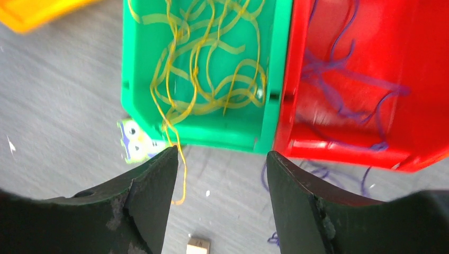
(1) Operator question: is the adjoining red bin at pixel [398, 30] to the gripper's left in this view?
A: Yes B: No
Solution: B
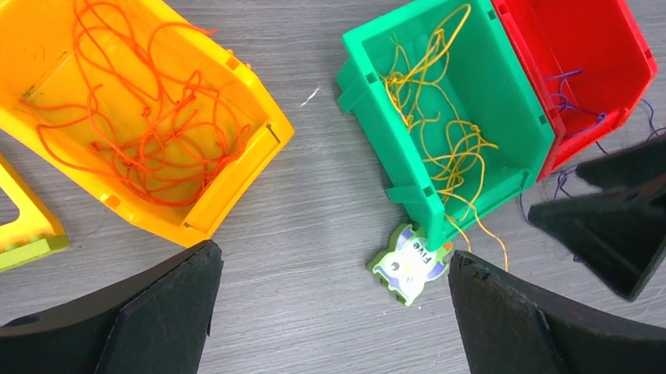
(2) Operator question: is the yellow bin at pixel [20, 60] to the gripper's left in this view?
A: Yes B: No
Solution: A
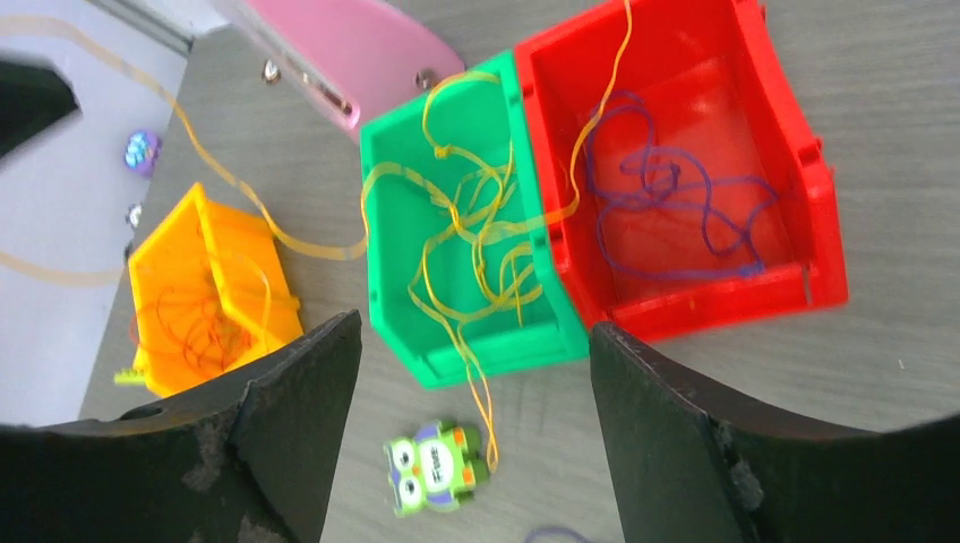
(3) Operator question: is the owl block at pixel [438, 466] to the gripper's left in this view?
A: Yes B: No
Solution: A
